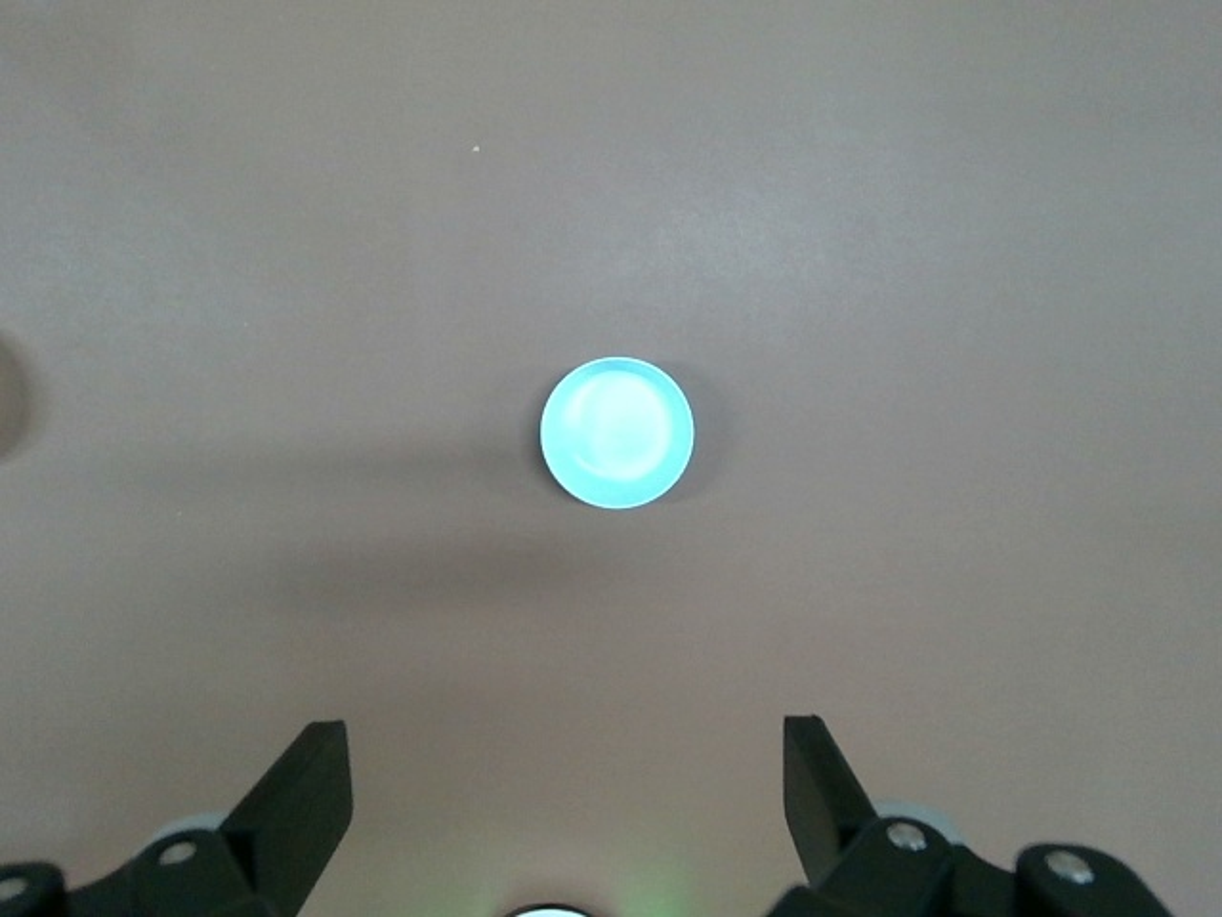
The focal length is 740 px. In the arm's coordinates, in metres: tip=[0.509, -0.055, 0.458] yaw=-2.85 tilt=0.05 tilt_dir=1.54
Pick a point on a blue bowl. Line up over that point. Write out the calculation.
Blue bowl: at (615, 432)
Going straight down, the gripper lands at: (605, 447)
Gap right in the image ≈ 0.008 m
Gap up in the image ≈ 0.012 m
Image right, in the arm's axes = (cos(yaw), sin(yaw)) = (cos(-2.85), sin(-2.85)) = (-0.958, -0.287)
Image up, in the arm's axes = (-sin(yaw), cos(yaw)) = (0.287, -0.958)
Move = gap right * image right + gap up * image up = 0.008 * (-0.958, -0.287) + 0.012 * (0.287, -0.958) = (-0.004, -0.014) m
Goal = tip + move = (0.509, -0.055) + (-0.004, -0.014) = (0.505, -0.069) m
Length of the move = sqrt((-0.004)^2 + (-0.014)^2) = 0.015 m
Lined up before the move (within 0.02 m)? 0.015 < 0.02, so yes
